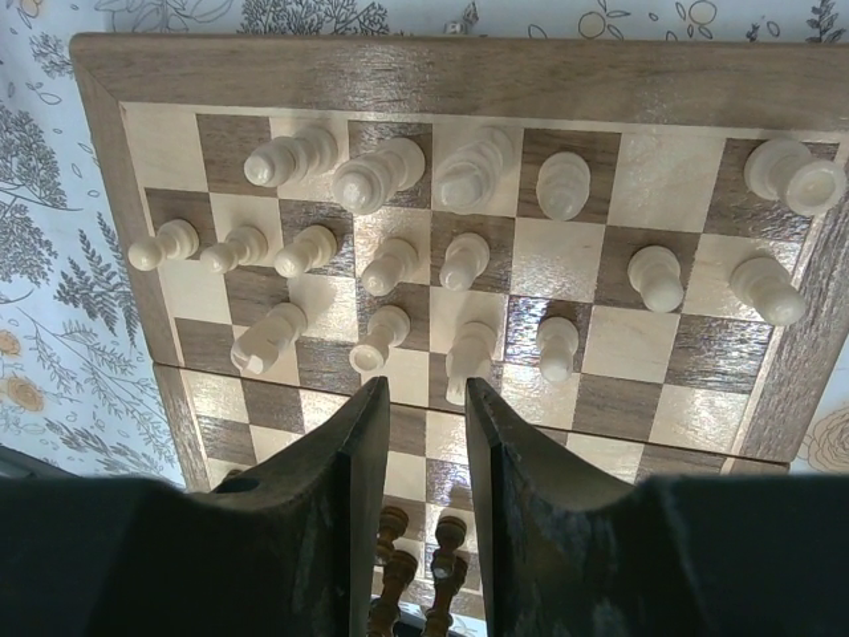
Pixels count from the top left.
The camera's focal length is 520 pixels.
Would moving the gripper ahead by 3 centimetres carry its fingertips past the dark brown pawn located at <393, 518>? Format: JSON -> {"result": true}
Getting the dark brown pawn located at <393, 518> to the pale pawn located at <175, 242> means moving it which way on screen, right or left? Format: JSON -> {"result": "left"}
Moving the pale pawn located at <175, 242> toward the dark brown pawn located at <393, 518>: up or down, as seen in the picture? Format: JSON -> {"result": "down"}
